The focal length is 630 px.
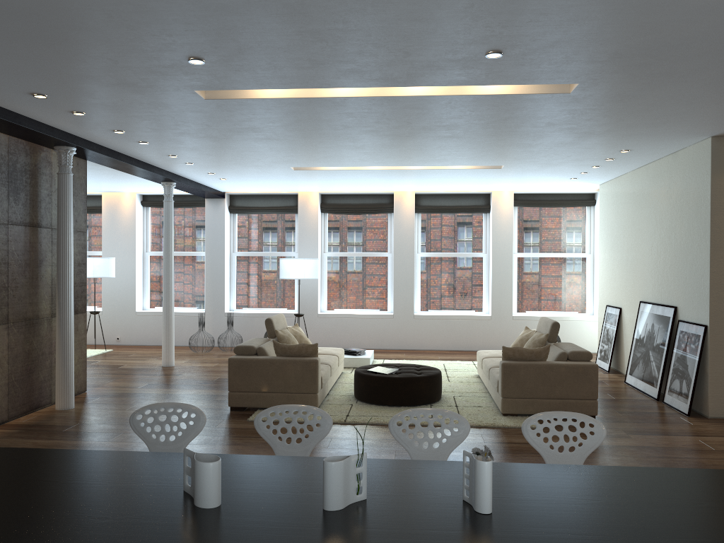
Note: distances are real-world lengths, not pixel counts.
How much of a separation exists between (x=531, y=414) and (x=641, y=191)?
3880 millimetres

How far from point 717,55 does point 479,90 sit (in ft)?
5.55

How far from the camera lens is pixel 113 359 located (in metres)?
10.6

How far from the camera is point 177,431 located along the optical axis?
342cm

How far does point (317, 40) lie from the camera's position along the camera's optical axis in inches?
153

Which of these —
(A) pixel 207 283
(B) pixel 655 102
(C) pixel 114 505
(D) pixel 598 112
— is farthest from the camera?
(A) pixel 207 283

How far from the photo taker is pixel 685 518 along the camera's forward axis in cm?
219

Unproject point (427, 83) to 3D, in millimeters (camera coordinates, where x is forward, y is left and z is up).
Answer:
(4781, -499, 1432)

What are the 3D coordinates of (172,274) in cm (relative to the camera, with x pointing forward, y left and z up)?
(987, 299, -5)

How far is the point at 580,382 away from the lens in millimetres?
6561

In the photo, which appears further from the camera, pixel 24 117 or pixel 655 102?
pixel 24 117

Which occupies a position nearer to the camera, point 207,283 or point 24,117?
point 24,117

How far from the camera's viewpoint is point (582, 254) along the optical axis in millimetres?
11967

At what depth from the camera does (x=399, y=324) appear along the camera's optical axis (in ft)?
39.2

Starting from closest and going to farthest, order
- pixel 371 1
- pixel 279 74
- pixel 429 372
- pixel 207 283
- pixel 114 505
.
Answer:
1. pixel 114 505
2. pixel 371 1
3. pixel 279 74
4. pixel 429 372
5. pixel 207 283

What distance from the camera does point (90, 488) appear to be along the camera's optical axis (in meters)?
2.45

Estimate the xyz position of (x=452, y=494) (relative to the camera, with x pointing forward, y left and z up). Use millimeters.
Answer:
(2407, -346, -856)

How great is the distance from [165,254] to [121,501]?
7.90 meters

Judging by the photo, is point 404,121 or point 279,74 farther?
point 404,121

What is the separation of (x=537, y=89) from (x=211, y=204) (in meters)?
8.38

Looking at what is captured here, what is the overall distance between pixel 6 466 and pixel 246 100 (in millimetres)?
3509

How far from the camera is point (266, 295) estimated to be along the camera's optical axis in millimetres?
12479

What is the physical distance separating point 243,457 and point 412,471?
0.78 meters
